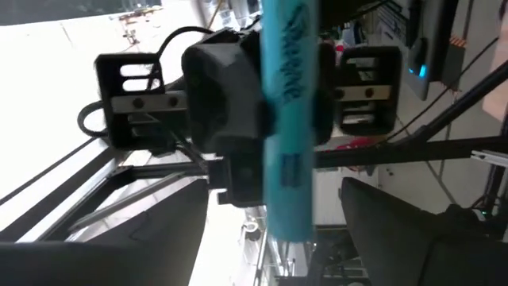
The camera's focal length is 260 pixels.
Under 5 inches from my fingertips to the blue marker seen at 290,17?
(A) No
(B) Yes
(B) Yes
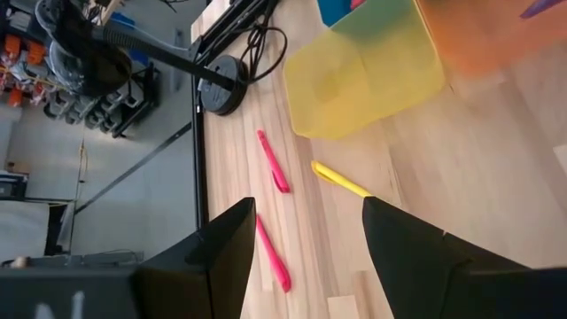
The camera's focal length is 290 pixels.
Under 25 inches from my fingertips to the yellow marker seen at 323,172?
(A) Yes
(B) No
(A) Yes
